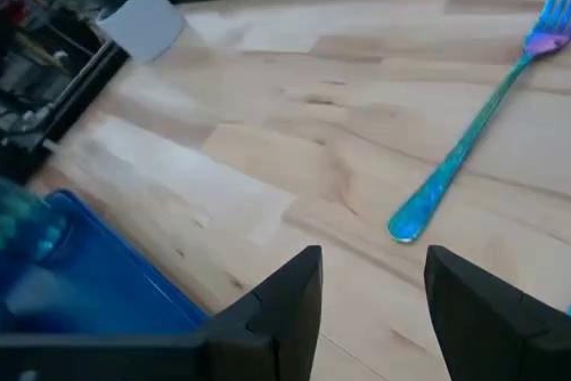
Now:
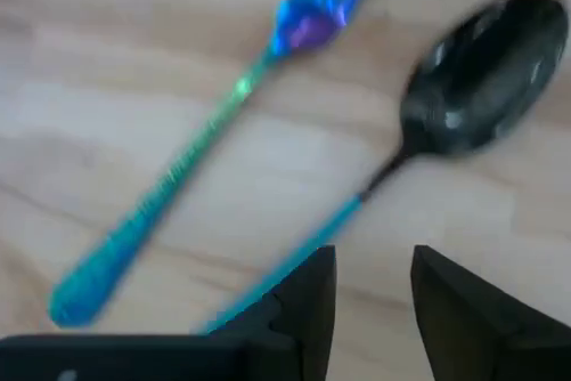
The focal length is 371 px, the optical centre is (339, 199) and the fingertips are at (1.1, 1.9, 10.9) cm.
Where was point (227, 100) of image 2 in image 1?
[497, 85]
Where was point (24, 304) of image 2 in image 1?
[334, 187]
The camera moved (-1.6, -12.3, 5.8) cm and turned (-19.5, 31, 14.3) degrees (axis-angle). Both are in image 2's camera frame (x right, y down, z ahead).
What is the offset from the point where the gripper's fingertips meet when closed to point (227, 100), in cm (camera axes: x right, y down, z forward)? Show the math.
Match in image 1: (497, 85)
Lens distortion: small
Corrected for the turn = (497, 85) rotated by (19.5, -31, -14.3) degrees = (242, -81)
Parallax in y = -81 − 100 = -181 px
Pixels from centre = -81 − 199 = -280 px
Depth = (focal length × move down − pixels from centre × move ahead) / parallax = (371 × (-12.3) − (-280) × 5.8) / (-181) = (-4563.3 − (-1624)) / (-181) = -2939.3 / (-181) = 16.2 cm
Right of the camera = (x − centre x) × depth / focal length = (227 − 339) × 16.2 / 371 = -4.9 cm
Down from the camera = (y − centre y) × depth / focal length = (100 − 199) × 16.2 / 371 = -4.3 cm
Offset = (right, down, depth) − fingertips = (-4.9, -4.3, 16.2) − (1.1, 1.9, 10.9) = (-6.0, -6.2, 5.3) cm
Between the fingers? no
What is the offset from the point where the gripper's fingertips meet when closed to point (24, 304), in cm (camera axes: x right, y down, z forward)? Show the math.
Match in image 1: (334, 187)
Lens distortion: small
Corrected for the turn = (334, 187) rotated by (19.5, -31, -14.3) degrees = (76, 69)
Parallax in y = 69 − 304 = -235 px
Pixels from centre = 69 − 199 = -130 px
Depth = (focal length × move down − pixels from centre × move ahead) / parallax = (371 × (-12.3) − (-130) × 5.8) / (-235) = (-4563.3 − (-754)) / (-235) = -3809.3 / (-235) = 16.2 cm
Right of the camera ≈ -14.0 cm
Down from the camera ≈ 4.6 cm
Offset = (right, down, depth) − fingertips = (-14.0, 4.6, 16.2) − (1.1, 1.9, 10.9) = (-15.1, 2.7, 5.3) cm
Between the fingers? no
